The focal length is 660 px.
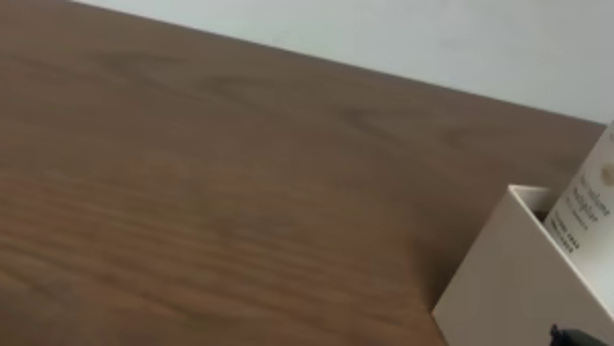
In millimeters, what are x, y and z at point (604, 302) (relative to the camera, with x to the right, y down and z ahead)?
(124, 54, 302)

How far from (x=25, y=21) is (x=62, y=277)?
0.289 m

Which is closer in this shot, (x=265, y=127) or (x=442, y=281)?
(x=442, y=281)

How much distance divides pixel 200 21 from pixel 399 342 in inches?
14.19

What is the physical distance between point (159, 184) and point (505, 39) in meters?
0.394

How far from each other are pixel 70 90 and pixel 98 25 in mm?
119

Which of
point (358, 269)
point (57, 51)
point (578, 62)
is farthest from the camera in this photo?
point (578, 62)

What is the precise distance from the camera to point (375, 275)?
1.299 feet

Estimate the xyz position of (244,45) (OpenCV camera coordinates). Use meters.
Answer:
(-0.058, -0.117, 0.601)

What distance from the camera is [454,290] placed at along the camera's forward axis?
1.208 ft

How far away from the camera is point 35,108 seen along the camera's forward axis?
0.419m

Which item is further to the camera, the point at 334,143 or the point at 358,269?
the point at 334,143

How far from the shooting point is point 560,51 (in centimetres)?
66.3

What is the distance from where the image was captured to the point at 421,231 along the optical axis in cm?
45.0

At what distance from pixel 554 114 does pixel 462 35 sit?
0.132 metres

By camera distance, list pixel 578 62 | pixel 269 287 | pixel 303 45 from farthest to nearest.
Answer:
pixel 578 62 → pixel 303 45 → pixel 269 287

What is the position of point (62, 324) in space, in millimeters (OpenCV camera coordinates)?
(-111, 69, 291)

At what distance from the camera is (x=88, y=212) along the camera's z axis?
357 millimetres

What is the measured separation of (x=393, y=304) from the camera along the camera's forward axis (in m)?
0.381

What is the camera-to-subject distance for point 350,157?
0.498m

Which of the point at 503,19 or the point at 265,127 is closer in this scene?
the point at 265,127

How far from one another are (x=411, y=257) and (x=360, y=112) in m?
0.175

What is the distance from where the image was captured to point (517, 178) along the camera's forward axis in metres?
0.554
